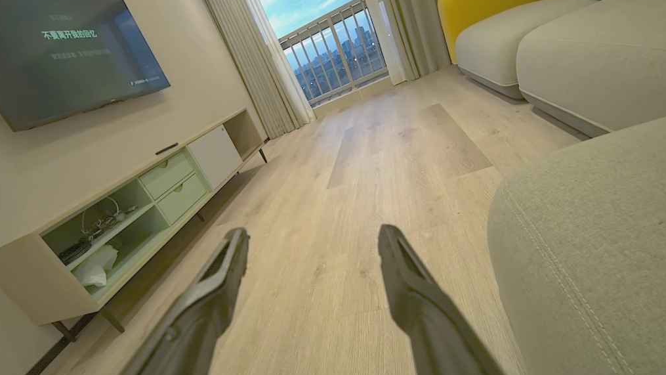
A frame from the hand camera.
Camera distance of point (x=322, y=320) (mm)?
About 870mm.
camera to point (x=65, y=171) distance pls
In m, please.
About 1.483m.
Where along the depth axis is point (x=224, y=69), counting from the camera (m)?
About 3.353m.
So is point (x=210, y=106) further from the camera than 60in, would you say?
Yes.
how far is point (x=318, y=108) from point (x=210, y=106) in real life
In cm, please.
About 136.6cm.
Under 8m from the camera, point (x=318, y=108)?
Yes.
